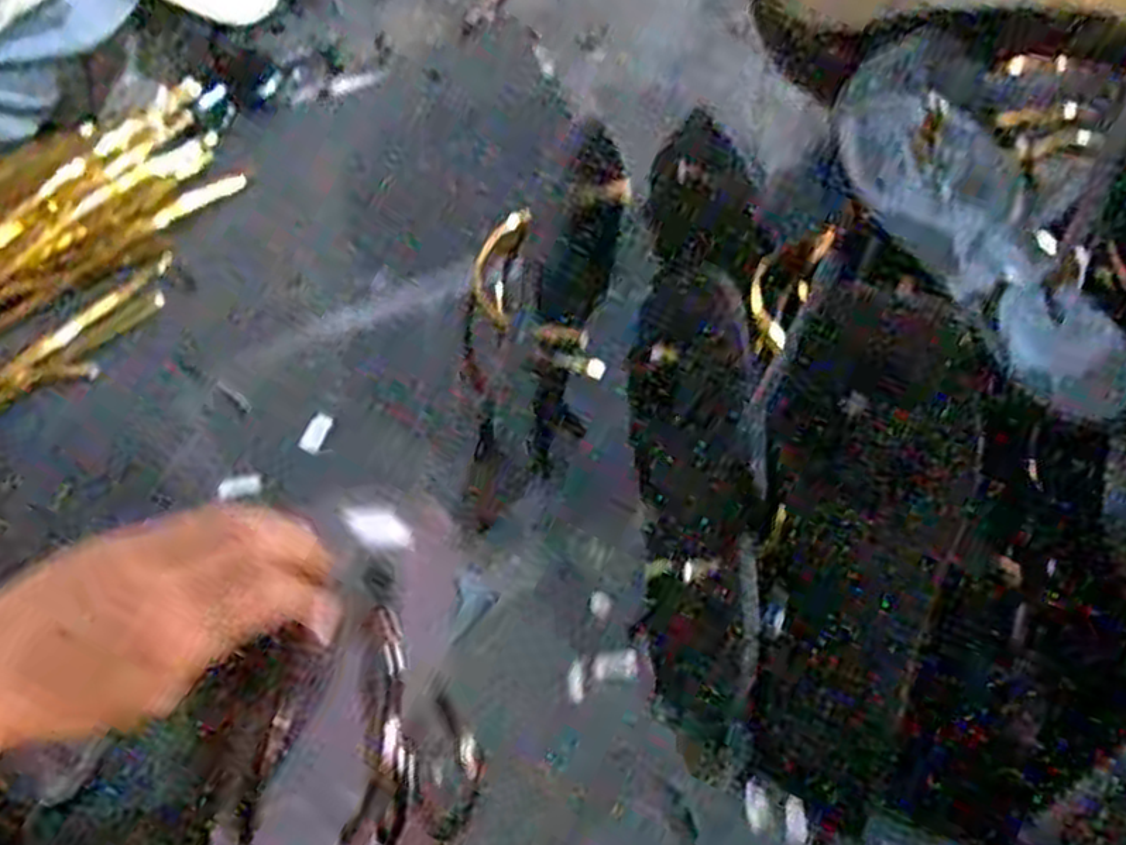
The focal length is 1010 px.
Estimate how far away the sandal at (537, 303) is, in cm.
65.7
